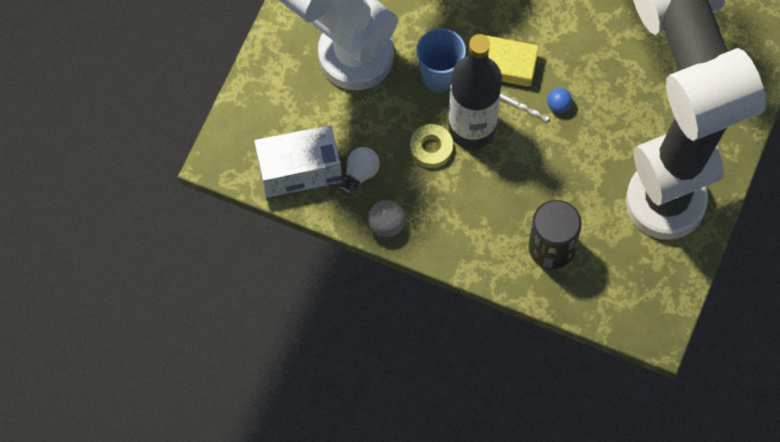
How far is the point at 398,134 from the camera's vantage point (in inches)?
131.77

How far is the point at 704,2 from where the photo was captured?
2.927 m

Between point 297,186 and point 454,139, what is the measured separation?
0.852ft

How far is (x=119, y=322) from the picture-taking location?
417.9cm

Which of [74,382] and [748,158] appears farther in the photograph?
[74,382]

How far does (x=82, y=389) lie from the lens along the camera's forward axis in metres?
4.129

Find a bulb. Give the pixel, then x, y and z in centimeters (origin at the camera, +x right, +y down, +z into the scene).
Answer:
(359, 169), at (-4.8, -7.9, 327.9)

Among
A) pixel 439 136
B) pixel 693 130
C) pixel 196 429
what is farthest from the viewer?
pixel 196 429

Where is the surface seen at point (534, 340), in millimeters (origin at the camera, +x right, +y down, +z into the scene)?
(285, 234, 4167)

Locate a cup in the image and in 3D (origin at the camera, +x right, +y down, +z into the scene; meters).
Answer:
(439,57), at (0.078, -0.260, 3.375)

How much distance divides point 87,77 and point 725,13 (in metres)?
1.503

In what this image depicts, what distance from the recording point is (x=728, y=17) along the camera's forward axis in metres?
3.422

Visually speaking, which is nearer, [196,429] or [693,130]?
[693,130]

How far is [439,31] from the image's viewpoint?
330.9 centimetres

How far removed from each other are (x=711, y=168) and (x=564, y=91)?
31.7cm

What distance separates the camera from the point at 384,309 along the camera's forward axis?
4.189m

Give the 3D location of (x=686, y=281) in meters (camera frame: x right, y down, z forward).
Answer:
(0.456, 0.093, 3.258)

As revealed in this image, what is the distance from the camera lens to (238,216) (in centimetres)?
426.1

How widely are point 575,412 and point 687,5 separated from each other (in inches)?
54.00
